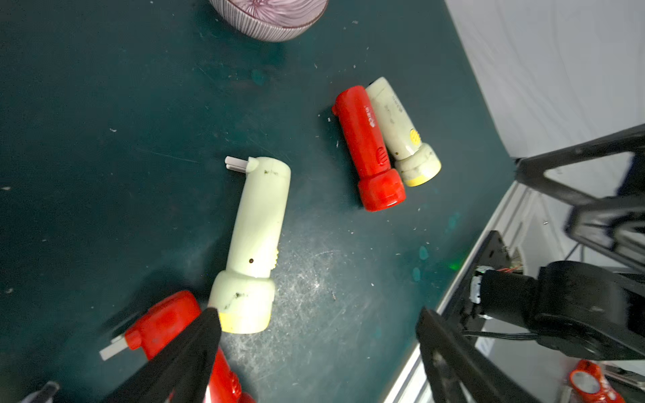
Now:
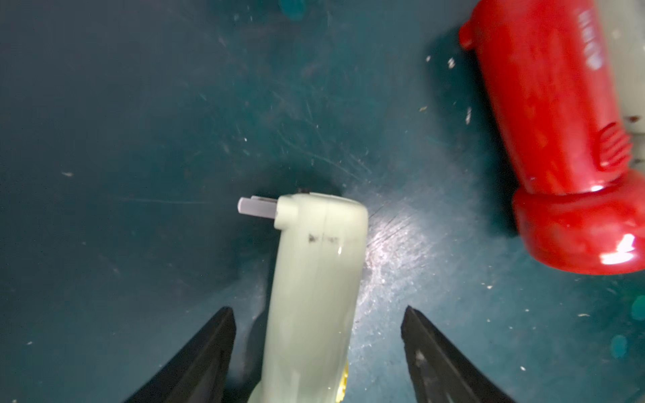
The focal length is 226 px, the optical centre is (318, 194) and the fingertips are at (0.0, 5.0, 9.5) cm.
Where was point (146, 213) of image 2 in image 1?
[160, 162]
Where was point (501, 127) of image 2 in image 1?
[349, 148]
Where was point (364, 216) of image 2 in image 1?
[289, 170]
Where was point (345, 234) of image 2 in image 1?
[281, 172]
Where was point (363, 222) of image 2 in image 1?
[289, 172]
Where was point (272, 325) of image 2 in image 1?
[241, 217]
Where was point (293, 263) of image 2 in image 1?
[255, 184]
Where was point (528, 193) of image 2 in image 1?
[361, 178]
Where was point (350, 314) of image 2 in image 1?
[282, 213]
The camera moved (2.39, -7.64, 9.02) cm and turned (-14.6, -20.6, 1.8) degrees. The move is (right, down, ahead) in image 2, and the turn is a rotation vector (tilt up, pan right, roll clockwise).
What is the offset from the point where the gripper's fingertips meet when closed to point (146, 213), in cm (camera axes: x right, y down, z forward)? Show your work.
In image 1: (160, 162)
Lens distortion: small
Without the rotation = (160, 162) rotated by (14.6, 20.6, -1.8) degrees = (253, 113)
Disparity in x = 253 − 146 = 107 px
Pixels from centre = 253 − 318 = -65 px
Depth = (focal length × move right − pixels from centre × move ahead) / disparity = (226 × 2.39 − (-65) × 9.02) / 107 = (540.14 − (-586.3)) / 107 = 1126.44 / 107 = 10.5 cm
Right of the camera = (x − centre x) × depth / focal length = (146 − 318) × 10.5 / 226 = -8.0 cm
Down from the camera = (y − centre y) × depth / focal length = (213 − 194) × 10.5 / 226 = 0.9 cm
Offset = (right, down, depth) − fingertips = (-8.0, 0.9, 10.5) − (0.0, 5.0, 9.5) = (-8.0, -4.1, 1.0) cm
Is that point where the fingertips would close? no
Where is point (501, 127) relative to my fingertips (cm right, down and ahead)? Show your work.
In image 1: (349, 148)
Lens distortion: small
Without the rotation = (349, 148) rotated by (14.6, 20.6, -1.8) degrees = (446, 69)
Disparity in y = 69 − 127 = -58 px
Pixels from centre = 69 − 194 = -125 px
Depth = (focal length × move down − pixels from centre × move ahead) / disparity = (226 × (-7.64) − (-125) × 9.02) / (-58) = (-1726.64 − (-1127.5)) / (-58) = -599.14 / (-58) = 10.3 cm
Right of the camera ≈ 8.3 cm
Down from the camera ≈ -2.8 cm
Offset = (right, down, depth) − fingertips = (8.3, -2.8, 10.3) − (0.0, 5.0, 9.5) = (8.3, -7.8, 0.8) cm
Is that point where the fingertips would close? no
